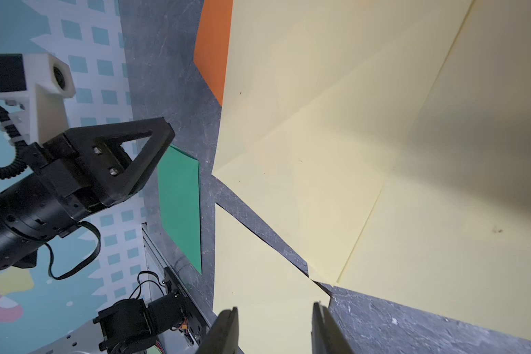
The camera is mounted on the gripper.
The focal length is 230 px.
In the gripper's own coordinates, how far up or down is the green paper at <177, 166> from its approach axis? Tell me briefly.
It's 42 millimetres down.
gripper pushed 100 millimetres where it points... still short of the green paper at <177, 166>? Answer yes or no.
yes
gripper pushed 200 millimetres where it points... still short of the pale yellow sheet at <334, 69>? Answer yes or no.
no
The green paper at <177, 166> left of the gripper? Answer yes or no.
yes
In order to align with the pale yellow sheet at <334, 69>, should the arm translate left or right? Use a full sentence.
To center on the pale yellow sheet at <334, 69>, the arm must translate right.
